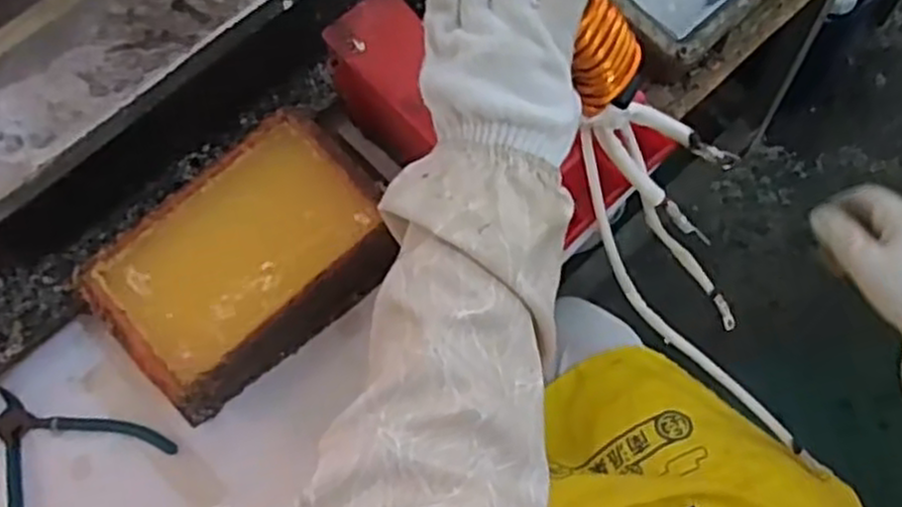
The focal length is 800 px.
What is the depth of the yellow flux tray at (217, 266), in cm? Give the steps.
Opposite edges: (130, 357), (369, 168)
Physical span ≈ 23.1 cm
Apparent span = √((369 − 130)² + (357 − 168)²) = 305 px
Depth = focal length × physical span ÷ apparent span = 800 × 23.1 ÷ 305 = 60.6 cm
